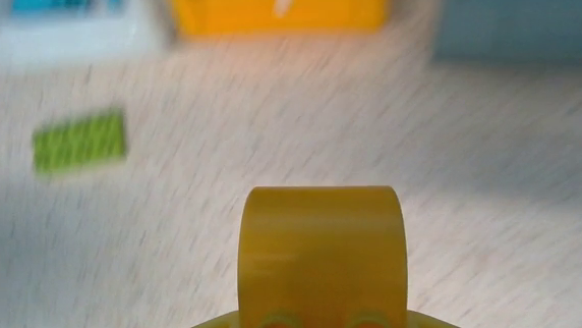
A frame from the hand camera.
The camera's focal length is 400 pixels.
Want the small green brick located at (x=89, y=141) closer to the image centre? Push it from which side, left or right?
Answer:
left
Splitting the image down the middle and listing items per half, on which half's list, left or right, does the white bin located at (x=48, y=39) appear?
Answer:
left
